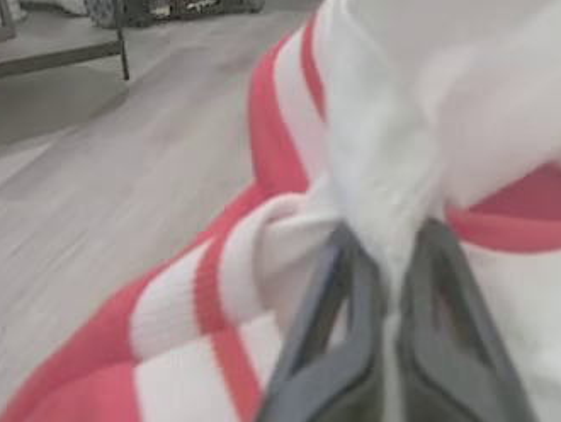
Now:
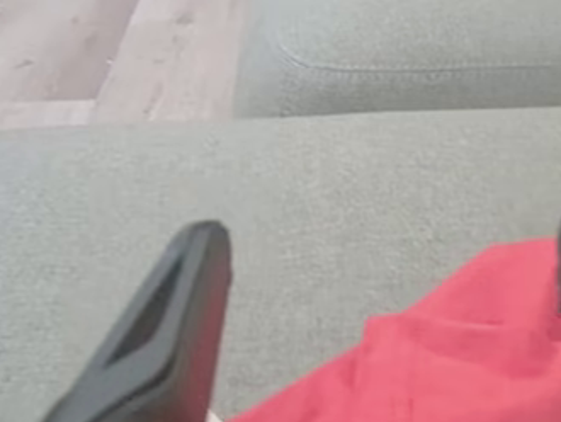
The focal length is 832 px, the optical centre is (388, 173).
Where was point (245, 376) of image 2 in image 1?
out of view
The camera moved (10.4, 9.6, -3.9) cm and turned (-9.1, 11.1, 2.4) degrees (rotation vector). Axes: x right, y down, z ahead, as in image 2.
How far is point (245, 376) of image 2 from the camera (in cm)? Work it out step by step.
Same point in image 1: out of view, so can't triangulate
Estimated depth ~ 29.2 cm
